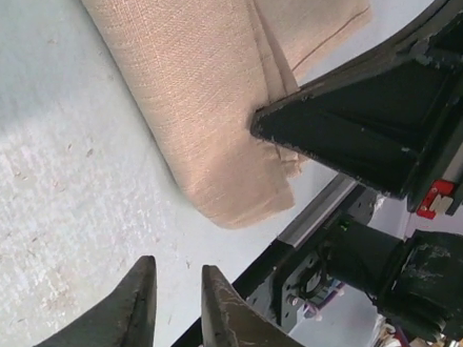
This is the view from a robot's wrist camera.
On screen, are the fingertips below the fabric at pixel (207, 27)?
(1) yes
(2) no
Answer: (1) yes
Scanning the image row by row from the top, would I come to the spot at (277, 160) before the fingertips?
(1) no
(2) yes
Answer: (2) yes
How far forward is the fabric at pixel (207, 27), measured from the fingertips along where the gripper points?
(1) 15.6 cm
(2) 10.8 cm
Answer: (2) 10.8 cm
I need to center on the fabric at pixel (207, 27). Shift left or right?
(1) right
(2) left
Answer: (1) right
